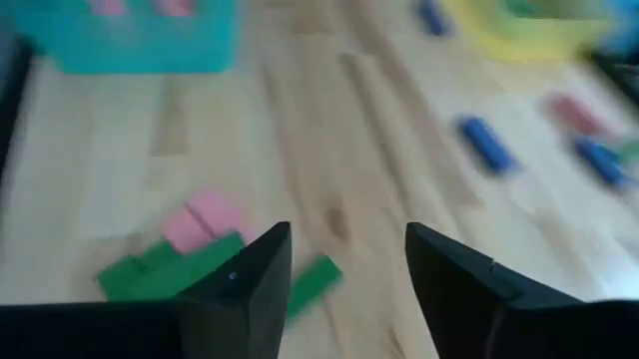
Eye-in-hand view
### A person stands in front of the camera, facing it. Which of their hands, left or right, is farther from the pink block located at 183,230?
Left

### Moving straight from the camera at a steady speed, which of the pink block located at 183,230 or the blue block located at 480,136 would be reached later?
The blue block

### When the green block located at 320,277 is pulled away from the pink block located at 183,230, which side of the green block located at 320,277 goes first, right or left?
Right

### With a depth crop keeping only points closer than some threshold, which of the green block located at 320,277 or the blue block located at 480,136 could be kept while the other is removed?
The green block

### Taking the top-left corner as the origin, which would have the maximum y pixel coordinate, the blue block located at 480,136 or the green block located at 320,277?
The green block

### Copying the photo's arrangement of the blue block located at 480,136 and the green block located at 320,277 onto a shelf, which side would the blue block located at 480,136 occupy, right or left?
Right

